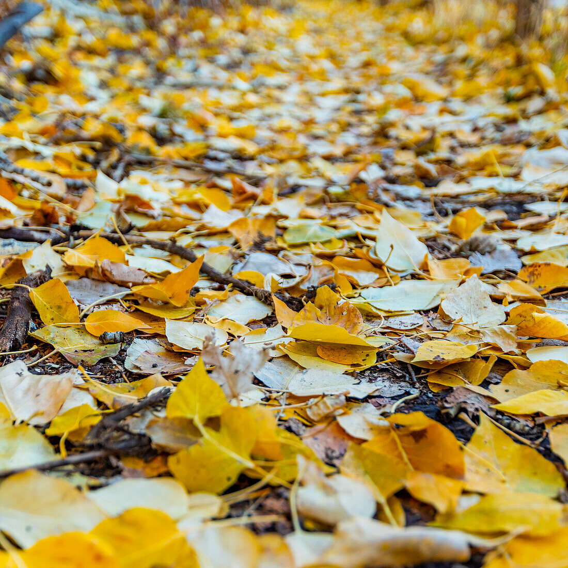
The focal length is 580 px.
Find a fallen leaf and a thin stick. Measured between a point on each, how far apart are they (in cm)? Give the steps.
Fallen leaf: pixel (507, 464), depth ~ 35.7 cm
Thin stick: pixel (186, 256), depth ~ 60.2 cm
Gap in the image plane ~ 27.8 cm
Depth gap = 60.2 - 35.7 = 24.5 cm
Total distance = sqrt(gap in the image plane**2 + depth gap**2) = sqrt(27.8**2 + 24.5**2) = 37.1 cm
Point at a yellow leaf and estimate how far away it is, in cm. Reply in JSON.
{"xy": [507, 515], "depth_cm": 31.6}
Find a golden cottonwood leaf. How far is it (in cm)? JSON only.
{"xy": [421, 444], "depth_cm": 36.0}
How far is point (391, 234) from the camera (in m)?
0.615
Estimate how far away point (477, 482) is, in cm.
34.4
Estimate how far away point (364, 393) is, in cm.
41.5
